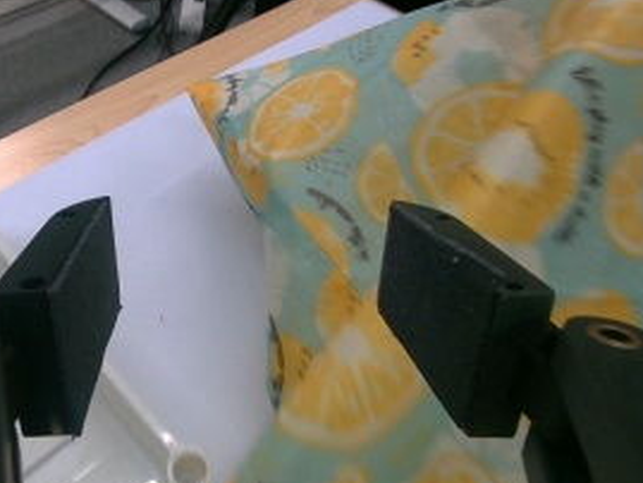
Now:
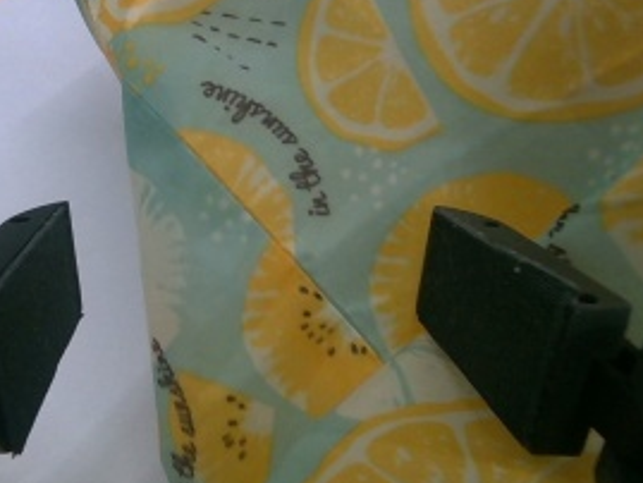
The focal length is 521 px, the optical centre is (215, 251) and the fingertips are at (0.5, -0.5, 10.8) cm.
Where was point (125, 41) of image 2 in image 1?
[271, 166]
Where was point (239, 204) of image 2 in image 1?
[319, 247]
